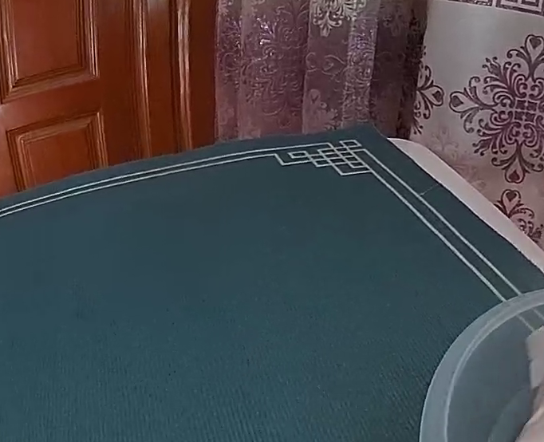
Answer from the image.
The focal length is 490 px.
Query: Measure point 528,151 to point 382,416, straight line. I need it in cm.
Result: Approximately 33.5 centimeters
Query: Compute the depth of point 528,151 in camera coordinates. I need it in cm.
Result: Approximately 42.1 centimeters
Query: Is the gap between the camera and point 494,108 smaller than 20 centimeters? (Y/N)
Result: N
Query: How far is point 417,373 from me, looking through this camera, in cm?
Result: Approximately 21.7 centimeters
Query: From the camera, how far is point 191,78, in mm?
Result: Approximately 901 millimeters
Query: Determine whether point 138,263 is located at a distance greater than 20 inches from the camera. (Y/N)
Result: N
